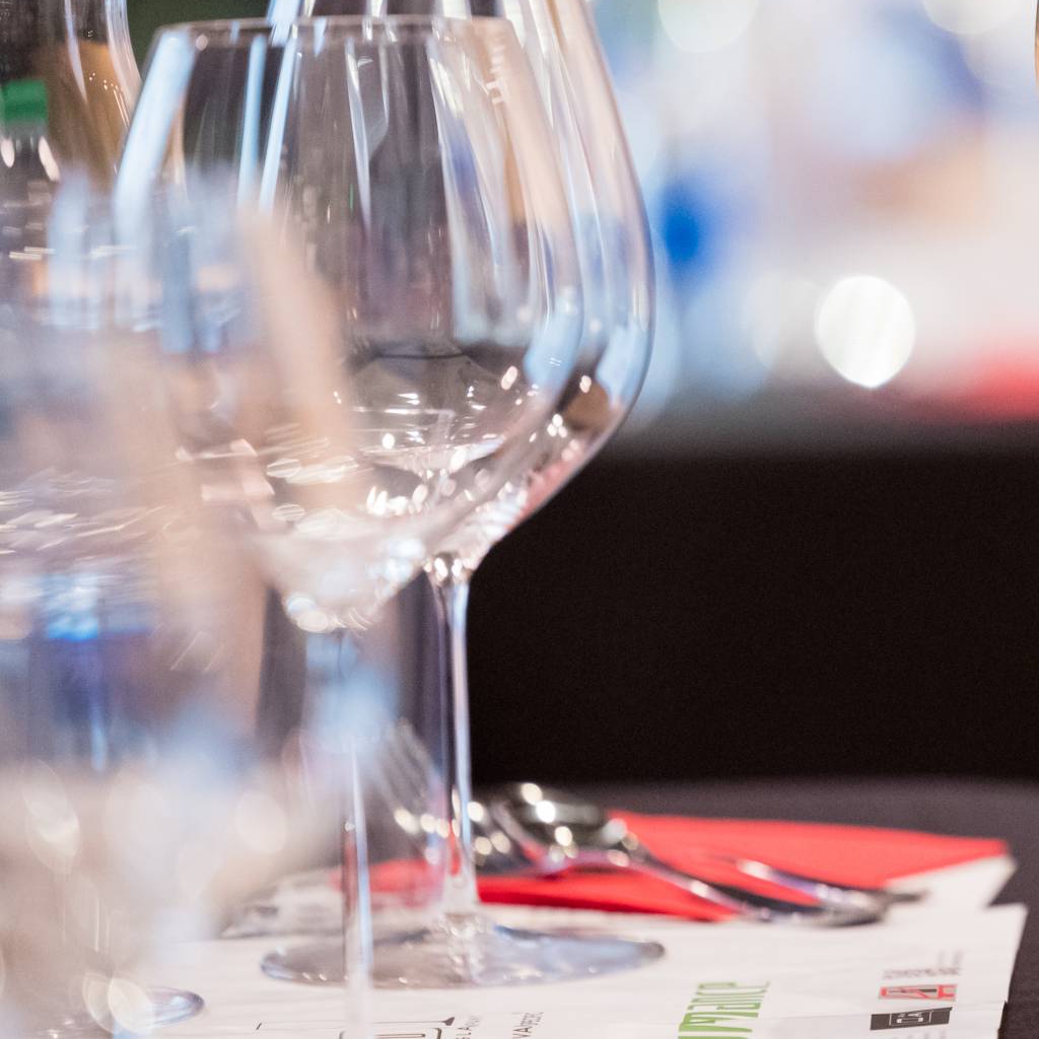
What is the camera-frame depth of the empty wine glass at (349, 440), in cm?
135.4
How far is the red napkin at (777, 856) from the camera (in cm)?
152.7
